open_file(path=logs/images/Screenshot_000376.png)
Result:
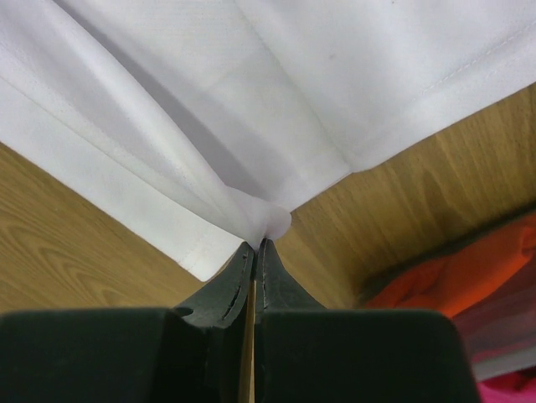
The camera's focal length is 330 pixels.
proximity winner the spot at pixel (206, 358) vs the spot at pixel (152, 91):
the spot at pixel (206, 358)
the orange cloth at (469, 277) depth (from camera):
0.169 m
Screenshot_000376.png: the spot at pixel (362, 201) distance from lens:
0.186 m
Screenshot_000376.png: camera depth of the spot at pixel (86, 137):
0.154 m
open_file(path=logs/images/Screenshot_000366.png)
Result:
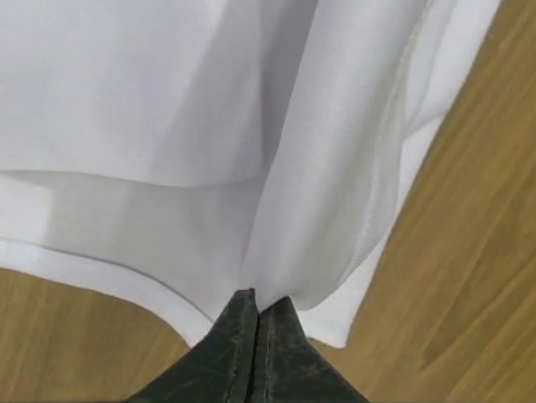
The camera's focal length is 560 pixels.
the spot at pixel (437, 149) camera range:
0.204 m
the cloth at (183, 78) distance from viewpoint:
0.182 m
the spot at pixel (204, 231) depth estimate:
0.209 m
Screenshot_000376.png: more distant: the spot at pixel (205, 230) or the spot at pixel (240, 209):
the spot at pixel (205, 230)
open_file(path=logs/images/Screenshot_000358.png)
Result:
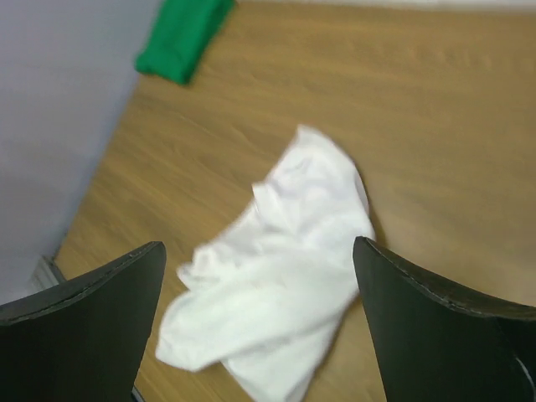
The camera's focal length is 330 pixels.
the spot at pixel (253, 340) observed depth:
0.446 m
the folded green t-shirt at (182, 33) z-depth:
0.735 m
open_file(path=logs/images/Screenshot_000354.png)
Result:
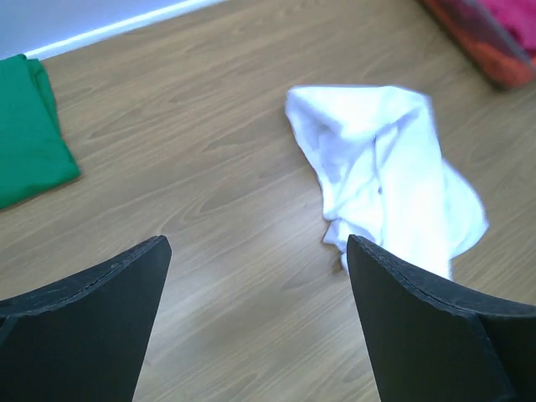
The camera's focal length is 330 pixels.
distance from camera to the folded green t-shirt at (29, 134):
0.414 m
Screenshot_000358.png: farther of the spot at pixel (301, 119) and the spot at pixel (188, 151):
the spot at pixel (188, 151)
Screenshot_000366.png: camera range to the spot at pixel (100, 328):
0.225 m
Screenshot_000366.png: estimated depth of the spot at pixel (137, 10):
0.172 m
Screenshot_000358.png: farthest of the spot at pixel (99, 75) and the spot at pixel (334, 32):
the spot at pixel (99, 75)
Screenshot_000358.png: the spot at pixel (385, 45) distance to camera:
0.471 m
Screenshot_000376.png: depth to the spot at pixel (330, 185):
0.179 m
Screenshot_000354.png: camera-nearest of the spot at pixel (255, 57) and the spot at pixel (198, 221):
the spot at pixel (198, 221)
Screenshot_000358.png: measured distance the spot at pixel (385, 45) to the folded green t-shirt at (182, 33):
0.472 m
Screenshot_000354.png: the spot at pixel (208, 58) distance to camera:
0.514 m
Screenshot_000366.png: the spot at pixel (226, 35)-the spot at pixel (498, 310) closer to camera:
the spot at pixel (226, 35)
